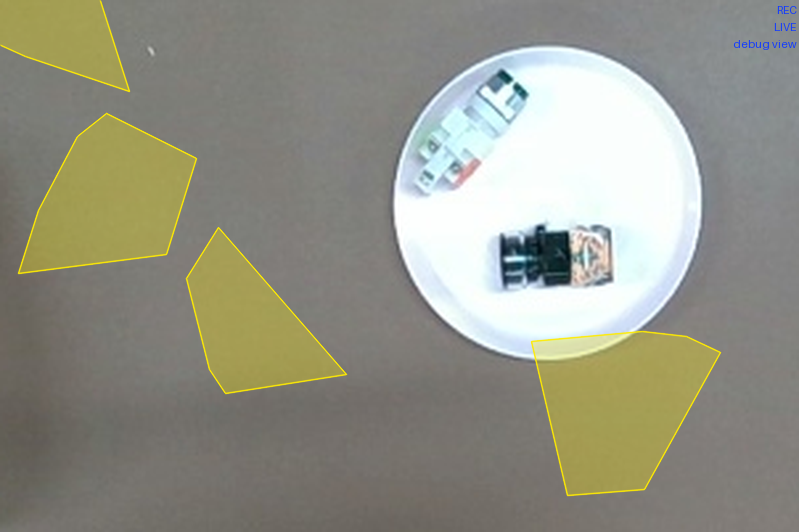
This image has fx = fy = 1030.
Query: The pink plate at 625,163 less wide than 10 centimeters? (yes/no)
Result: no
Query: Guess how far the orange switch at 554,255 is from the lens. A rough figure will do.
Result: about 63 centimeters
